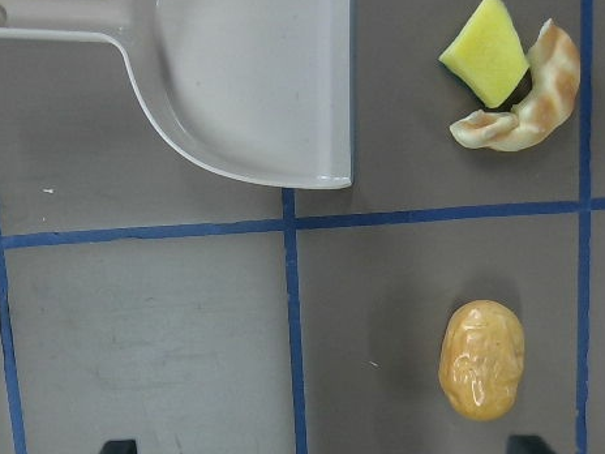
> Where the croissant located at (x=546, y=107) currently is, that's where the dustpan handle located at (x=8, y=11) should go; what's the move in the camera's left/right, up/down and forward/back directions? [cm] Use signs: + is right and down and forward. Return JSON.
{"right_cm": 38.0, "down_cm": 4.6, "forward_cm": 5.8}
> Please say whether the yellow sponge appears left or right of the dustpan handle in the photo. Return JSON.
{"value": "right"}
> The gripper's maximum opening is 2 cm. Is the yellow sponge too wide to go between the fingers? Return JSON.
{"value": true}
